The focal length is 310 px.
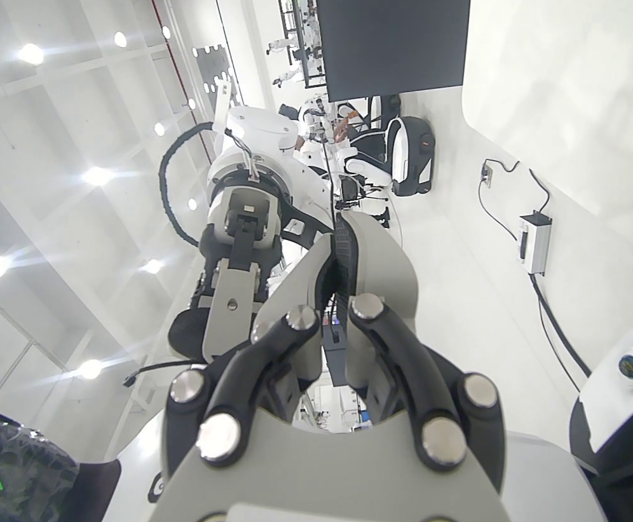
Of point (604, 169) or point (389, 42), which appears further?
point (389, 42)

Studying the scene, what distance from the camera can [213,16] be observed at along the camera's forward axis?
215.12 inches

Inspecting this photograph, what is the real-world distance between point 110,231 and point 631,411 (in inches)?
218.91

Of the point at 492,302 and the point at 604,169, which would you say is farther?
the point at 492,302

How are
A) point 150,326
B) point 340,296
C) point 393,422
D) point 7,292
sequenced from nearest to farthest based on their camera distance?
1. point 393,422
2. point 340,296
3. point 7,292
4. point 150,326

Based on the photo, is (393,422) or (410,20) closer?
(393,422)

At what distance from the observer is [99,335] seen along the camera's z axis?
14.447 feet

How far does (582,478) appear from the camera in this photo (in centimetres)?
39.6

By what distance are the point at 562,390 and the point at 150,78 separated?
23.431 feet

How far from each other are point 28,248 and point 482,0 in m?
4.921

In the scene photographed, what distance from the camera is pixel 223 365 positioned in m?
0.085

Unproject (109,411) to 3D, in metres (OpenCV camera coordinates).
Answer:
(-2.979, 2.198, 4.554)

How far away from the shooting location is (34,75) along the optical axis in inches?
143.75

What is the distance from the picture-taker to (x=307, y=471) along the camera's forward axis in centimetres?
5.9

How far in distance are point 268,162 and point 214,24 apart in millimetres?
7286

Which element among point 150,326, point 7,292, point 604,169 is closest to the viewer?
point 604,169

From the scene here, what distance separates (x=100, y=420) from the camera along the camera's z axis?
14.536 ft

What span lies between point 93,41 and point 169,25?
6.101 feet

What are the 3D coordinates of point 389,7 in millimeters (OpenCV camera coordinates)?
(342, -1155, 1246)

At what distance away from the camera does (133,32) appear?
16.593 ft

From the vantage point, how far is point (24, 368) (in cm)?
363.7

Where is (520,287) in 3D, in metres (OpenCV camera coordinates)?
(1.091, 0.138, 1.563)

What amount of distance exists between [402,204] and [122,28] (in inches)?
226.77
